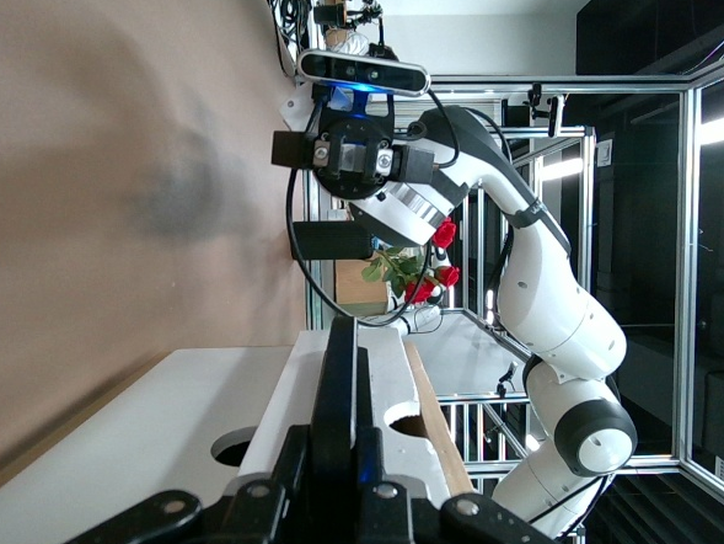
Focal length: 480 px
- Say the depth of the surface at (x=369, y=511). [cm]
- 11 cm
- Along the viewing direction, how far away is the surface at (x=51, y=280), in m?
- 0.26 m
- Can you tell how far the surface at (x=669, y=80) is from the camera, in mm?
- 1369 mm
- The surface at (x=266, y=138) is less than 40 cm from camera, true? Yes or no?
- No
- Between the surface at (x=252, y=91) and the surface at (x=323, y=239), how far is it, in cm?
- 43 cm
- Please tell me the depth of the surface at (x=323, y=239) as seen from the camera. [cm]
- 114 cm
